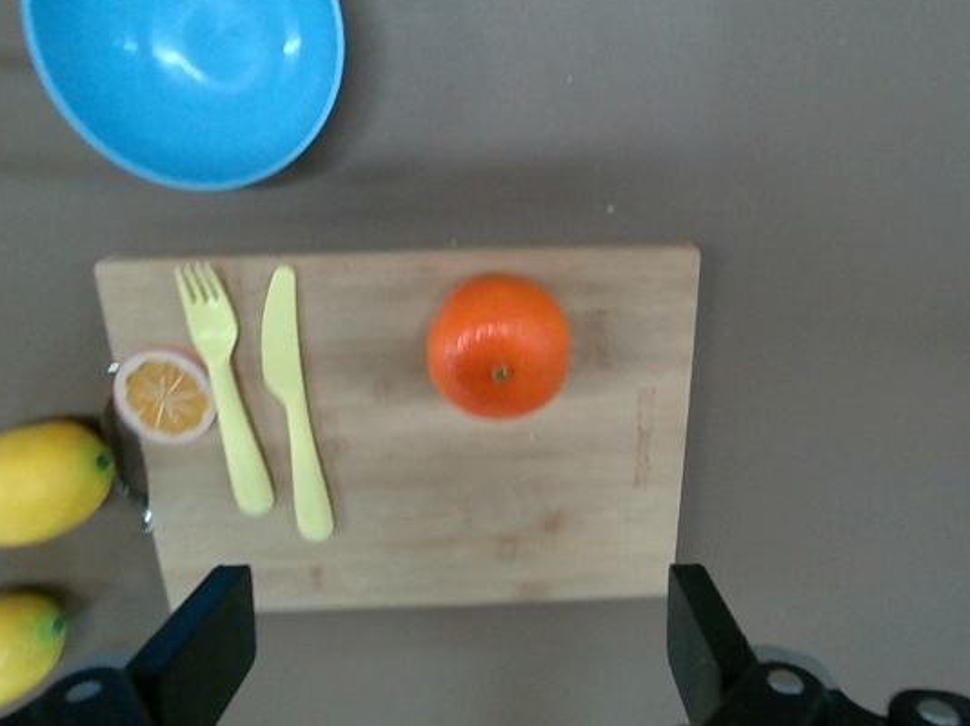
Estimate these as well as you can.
Q1. What move do the gripper fingers need, in their own frame, to reach the orange at [498, 334] in cm? No need to be exact. Return JSON. Use signs: + is left and up and forward.
A1. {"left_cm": -1, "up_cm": 4, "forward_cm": 18}

Q2. The gripper must shift which way to line up with the cutting board at [551, 505], left or right? Return JSON.
A2. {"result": "right"}

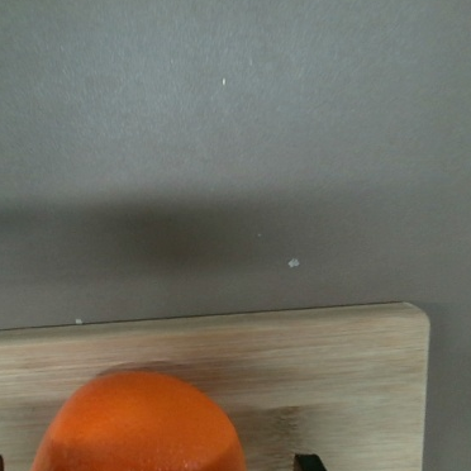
Q3. What move do the gripper fingers need, in their own frame, to reach the cutting board at [322, 381] in cm? No need to be exact. Return JSON. Count left and up and forward as positive.
A3. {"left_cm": -6, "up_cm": 2, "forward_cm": 3}

